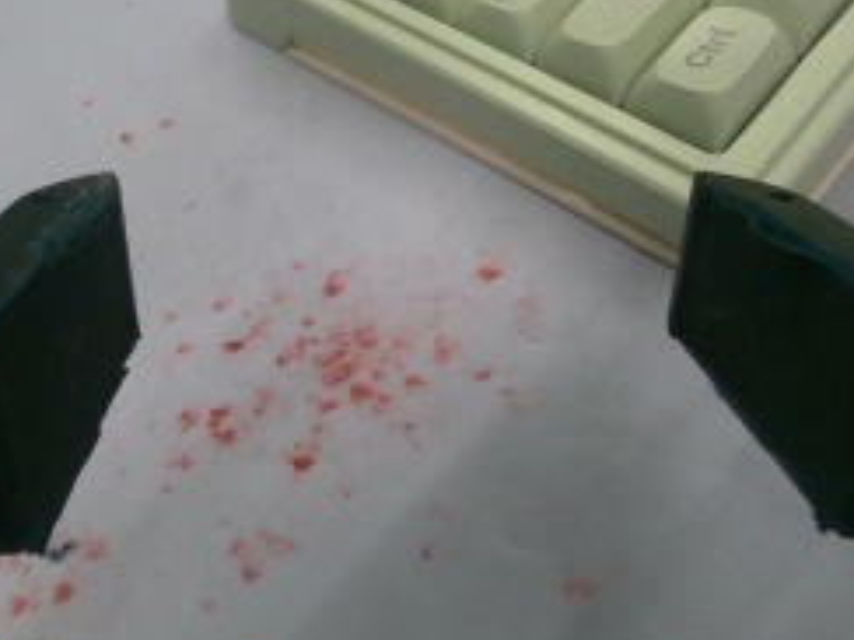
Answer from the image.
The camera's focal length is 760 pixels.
[request] Which way must the Ctrl key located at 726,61 move to be centred horizontally in the photo, right or left?
[reply] left
[request] Assuming the camera doesn't move, which way should the keyboard located at 645,15 be pushed sideways so it sits in the horizontal centre of the image?
[reply] left
[request] Does the Ctrl key exceed the width that fits between gripper fingers opened to 5.3 cm? True or false?
[reply] false
